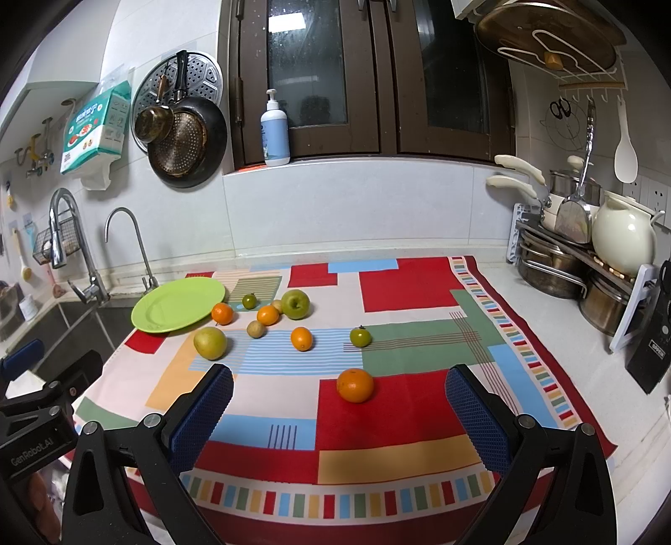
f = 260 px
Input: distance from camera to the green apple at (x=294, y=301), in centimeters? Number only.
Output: 41
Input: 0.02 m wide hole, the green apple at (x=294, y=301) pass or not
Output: No
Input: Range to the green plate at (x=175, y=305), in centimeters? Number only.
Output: 47
